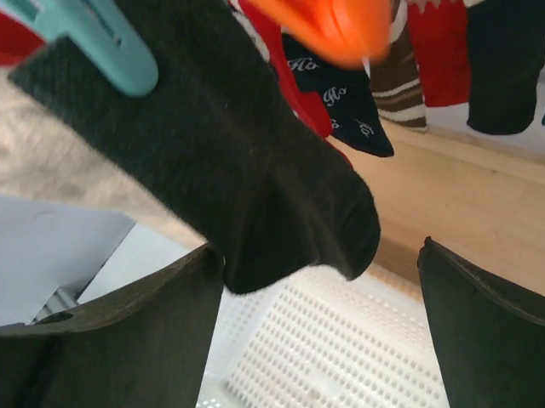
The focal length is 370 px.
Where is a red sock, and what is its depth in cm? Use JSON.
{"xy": [436, 25], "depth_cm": 36.1}
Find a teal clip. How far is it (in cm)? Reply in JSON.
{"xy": [88, 20], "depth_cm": 9.4}
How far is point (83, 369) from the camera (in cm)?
6.0
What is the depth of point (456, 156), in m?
0.543
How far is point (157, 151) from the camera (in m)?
0.113
